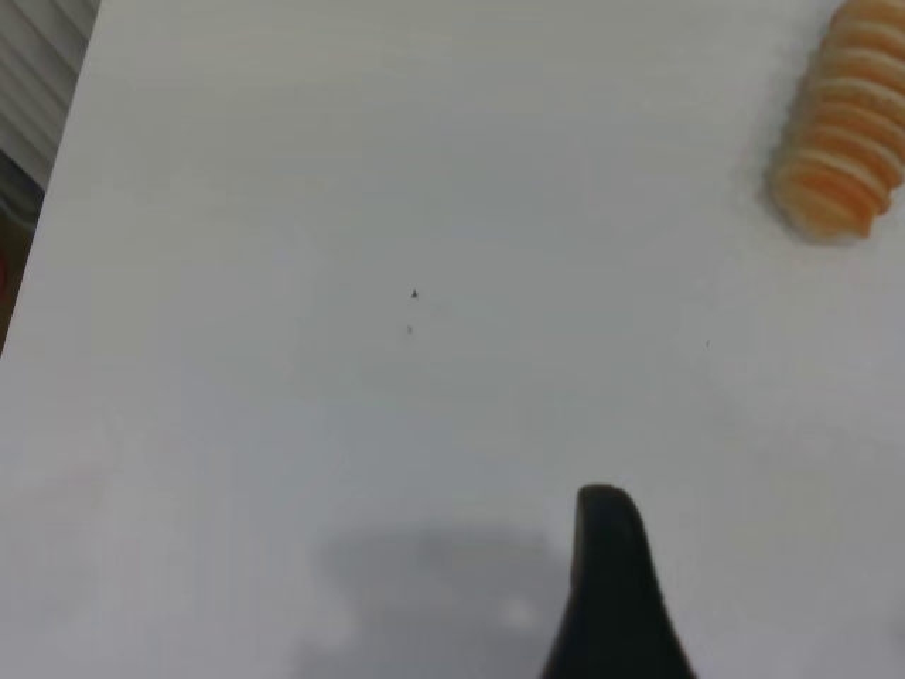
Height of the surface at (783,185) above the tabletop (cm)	2.4
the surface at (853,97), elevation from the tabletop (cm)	4.0
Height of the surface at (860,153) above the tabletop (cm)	4.2
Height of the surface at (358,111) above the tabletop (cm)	0.0
